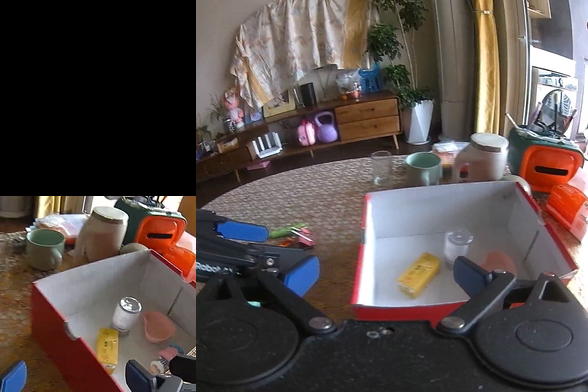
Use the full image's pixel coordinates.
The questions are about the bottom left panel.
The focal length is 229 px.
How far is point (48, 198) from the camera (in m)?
1.594
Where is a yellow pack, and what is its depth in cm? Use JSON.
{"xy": [107, 347], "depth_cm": 34.6}
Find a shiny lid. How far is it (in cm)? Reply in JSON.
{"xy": [130, 303], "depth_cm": 37.3}
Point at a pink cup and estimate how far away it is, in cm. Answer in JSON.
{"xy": [158, 326], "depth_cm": 40.7}
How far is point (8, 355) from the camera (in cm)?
34.9
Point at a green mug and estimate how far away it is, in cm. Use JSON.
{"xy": [45, 248], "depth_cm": 45.8}
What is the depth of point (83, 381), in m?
0.285
